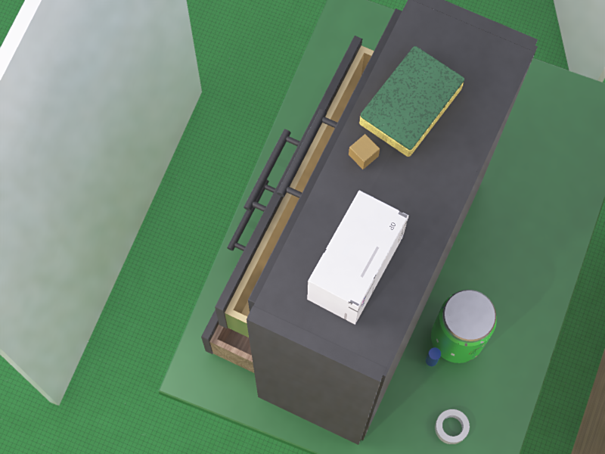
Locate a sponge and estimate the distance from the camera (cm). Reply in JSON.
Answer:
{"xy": [411, 101], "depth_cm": 146.9}

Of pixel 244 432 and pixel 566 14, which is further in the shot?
pixel 566 14

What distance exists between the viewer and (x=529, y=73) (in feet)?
6.718

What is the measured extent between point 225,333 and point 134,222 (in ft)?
2.678

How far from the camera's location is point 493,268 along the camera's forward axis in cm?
194.1

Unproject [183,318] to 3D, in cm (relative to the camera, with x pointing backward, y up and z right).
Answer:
(-261.3, -19.5, -25.3)

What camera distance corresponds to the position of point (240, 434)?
2.537 meters

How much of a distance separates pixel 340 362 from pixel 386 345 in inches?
2.18

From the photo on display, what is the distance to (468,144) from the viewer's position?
148.2 cm

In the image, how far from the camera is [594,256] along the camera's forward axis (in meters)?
2.663

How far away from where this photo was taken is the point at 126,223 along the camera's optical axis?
2.552 meters

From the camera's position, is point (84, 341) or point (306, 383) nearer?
point (306, 383)

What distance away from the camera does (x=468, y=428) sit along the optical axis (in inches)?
72.52

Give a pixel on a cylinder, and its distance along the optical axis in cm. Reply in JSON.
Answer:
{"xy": [432, 356], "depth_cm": 184.5}

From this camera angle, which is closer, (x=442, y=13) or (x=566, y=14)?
(x=442, y=13)

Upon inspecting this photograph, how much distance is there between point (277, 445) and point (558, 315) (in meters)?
0.821

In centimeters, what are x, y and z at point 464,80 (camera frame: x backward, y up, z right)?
(-150.8, 17.9, 19.9)

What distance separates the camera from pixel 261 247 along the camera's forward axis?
5.253 feet

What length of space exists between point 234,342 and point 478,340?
1.224 feet
